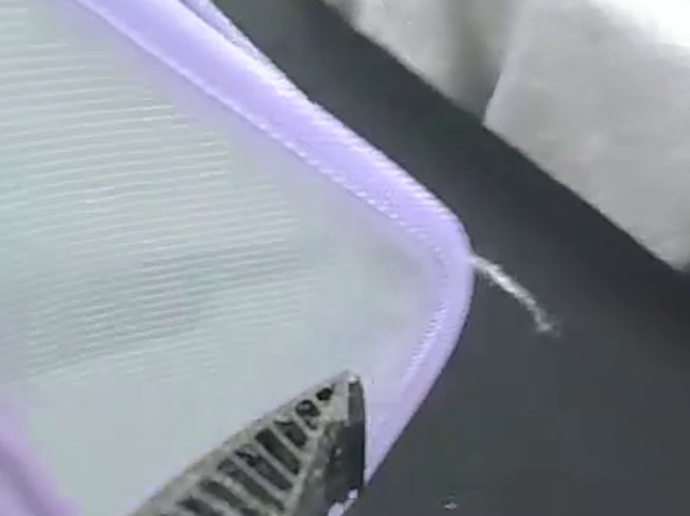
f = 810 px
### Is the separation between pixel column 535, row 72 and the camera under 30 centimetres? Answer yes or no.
No

